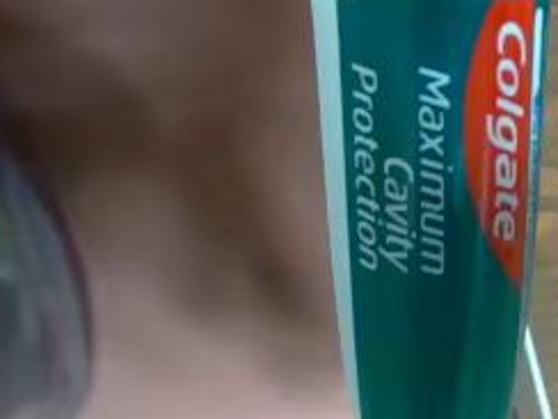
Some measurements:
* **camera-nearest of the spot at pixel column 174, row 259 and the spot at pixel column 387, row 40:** The spot at pixel column 387, row 40
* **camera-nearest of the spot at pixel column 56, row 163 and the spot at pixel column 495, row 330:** The spot at pixel column 495, row 330
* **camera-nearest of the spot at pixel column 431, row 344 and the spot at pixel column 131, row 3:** The spot at pixel column 431, row 344
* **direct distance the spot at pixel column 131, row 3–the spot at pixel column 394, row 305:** 7 inches
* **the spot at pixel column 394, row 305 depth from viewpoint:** 3 inches
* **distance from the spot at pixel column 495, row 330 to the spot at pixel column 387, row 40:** 1 inch
